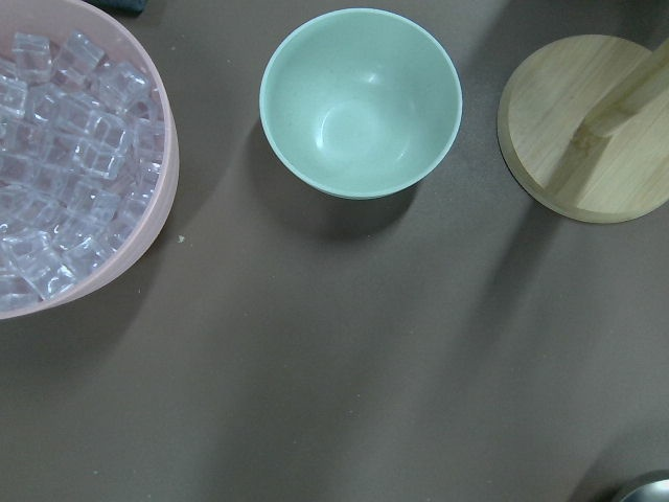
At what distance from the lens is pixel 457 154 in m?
0.375

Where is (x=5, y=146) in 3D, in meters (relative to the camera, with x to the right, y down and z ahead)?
(-0.223, -0.069, 0.325)

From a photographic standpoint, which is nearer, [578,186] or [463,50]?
[578,186]

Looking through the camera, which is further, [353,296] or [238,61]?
[238,61]

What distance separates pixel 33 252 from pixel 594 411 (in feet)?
1.259

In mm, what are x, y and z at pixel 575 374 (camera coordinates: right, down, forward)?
(171, 89, 344)

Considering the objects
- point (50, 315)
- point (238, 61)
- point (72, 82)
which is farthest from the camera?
point (238, 61)

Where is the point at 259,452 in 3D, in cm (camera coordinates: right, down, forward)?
(-5.3, 14.1, 33.5)

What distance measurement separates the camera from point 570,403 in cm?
34.0

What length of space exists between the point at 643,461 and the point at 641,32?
33.2 cm

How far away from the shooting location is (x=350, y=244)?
362 mm

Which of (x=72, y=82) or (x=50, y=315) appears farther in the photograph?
(x=50, y=315)

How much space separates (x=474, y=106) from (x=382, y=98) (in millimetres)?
75

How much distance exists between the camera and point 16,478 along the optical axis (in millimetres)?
332

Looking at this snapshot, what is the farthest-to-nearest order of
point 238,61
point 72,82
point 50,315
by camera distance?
point 238,61
point 50,315
point 72,82

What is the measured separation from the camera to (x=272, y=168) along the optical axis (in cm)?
37.3

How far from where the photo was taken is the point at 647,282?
1.166ft

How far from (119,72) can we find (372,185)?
183mm

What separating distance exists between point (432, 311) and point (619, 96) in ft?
0.627

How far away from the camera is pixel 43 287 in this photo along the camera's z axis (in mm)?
269

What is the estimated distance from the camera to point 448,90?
32.8 centimetres

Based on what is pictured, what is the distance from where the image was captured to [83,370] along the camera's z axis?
1.133ft

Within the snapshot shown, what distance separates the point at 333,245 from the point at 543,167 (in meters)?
0.166
